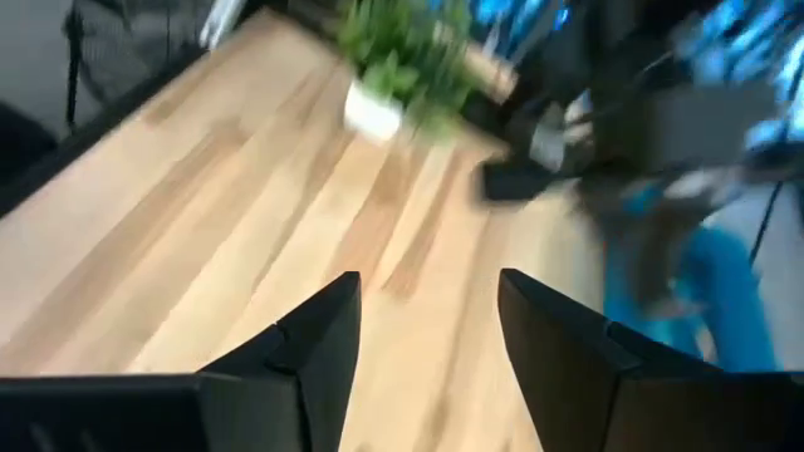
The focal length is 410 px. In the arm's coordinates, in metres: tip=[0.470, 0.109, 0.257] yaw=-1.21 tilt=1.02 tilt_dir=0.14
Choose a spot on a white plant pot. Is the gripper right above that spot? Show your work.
White plant pot: pixel (372, 113)
Going straight down, the gripper lands at: (299, 438)
Gap right in the image: about 0.024 m
Gap up in the image: about 0.310 m
Image right, in the arm's axes = (cos(yaw), sin(yaw)) = (cos(-1.21), sin(-1.21)) = (0.353, -0.936)
Image up, in the arm's axes = (-sin(yaw), cos(yaw)) = (0.936, 0.353)
Move = gap right * image right + gap up * image up = 0.024 * (0.353, -0.936) + 0.310 * (0.936, 0.353) = (0.299, 0.087) m
Target = tip + move = (0.470, 0.109) + (0.299, 0.087) = (0.769, 0.196) m
Length of the move = sqrt(0.299^2 + 0.087^2) = 0.311 m
Lined up (within 0.02 m)? 0.311 >= 0.02, so no
